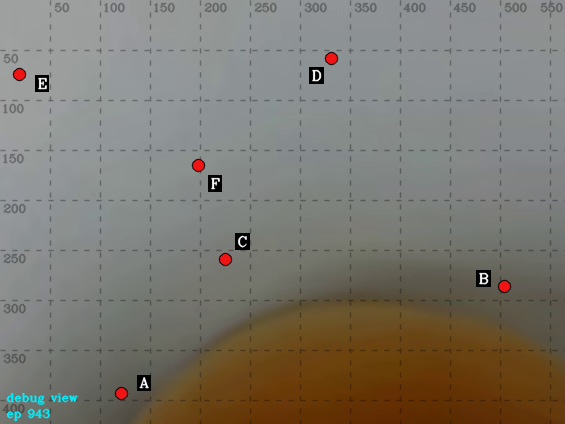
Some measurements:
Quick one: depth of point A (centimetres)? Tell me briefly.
About 13.6 cm from the camera.
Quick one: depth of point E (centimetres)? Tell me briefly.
Estimated at 12.9 cm.
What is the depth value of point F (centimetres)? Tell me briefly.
The depth is 13.1 cm.
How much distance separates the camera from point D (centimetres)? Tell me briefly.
12.9 cm, roughly.
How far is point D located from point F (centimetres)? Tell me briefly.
My estimate is 2.3 cm.
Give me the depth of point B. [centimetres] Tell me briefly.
About 13.4 cm.
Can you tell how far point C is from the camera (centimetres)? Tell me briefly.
Roughly 13.3 cm from the viewpoint.
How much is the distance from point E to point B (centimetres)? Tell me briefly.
Roughly 7.2 cm in a straight line.
